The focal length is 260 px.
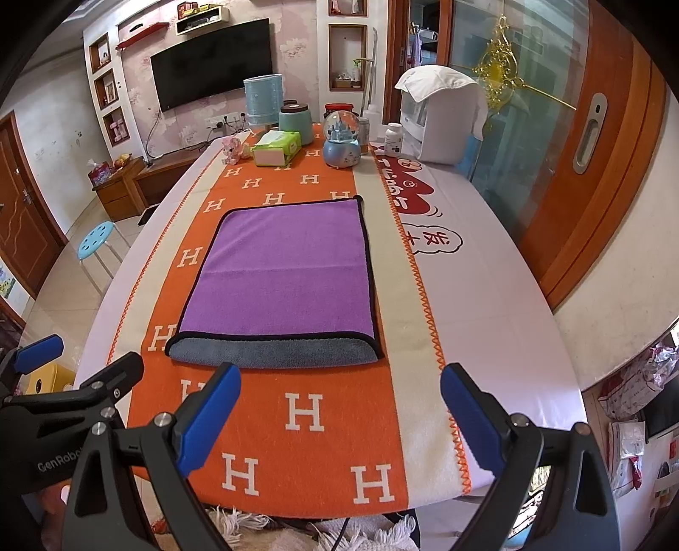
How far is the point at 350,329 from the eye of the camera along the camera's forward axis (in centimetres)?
33.9

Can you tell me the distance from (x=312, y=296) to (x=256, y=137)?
0.79 meters

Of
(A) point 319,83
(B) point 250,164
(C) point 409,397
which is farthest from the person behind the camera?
(A) point 319,83

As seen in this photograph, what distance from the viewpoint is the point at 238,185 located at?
1.936 feet

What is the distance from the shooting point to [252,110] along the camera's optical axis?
69.1 centimetres

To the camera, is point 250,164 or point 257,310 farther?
point 250,164

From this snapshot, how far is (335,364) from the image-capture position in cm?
30.3

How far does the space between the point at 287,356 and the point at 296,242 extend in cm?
21.5

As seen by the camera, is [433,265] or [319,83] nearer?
[433,265]

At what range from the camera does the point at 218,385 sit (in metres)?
0.10

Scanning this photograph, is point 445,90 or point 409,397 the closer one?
point 409,397

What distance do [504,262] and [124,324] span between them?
711 millimetres

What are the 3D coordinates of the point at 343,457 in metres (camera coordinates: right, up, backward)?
(0.003, -0.182, -0.243)

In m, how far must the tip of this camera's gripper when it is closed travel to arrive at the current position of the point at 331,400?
0.18

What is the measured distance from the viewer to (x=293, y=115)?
0.64 m

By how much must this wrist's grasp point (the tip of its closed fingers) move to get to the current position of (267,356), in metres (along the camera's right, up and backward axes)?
(-0.091, -0.043, -0.172)

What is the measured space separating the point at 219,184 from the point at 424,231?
53.3 cm

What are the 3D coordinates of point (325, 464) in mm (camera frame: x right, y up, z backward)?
(-17, -188, -238)

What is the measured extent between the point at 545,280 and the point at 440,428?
1.152 feet

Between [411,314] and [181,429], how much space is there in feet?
1.08

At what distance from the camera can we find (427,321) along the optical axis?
35.1 centimetres

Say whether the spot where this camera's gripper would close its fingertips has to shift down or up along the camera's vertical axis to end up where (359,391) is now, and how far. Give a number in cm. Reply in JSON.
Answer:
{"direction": "down", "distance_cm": 8.2}

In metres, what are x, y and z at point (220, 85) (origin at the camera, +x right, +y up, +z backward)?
(-1.007, 1.714, -1.473)

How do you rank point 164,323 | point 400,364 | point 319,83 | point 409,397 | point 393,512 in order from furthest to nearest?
point 319,83
point 164,323
point 400,364
point 409,397
point 393,512

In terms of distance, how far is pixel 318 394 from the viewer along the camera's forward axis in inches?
11.39

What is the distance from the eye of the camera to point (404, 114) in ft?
2.19

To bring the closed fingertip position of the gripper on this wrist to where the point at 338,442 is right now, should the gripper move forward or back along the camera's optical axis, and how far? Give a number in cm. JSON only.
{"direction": "forward", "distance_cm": 12.4}
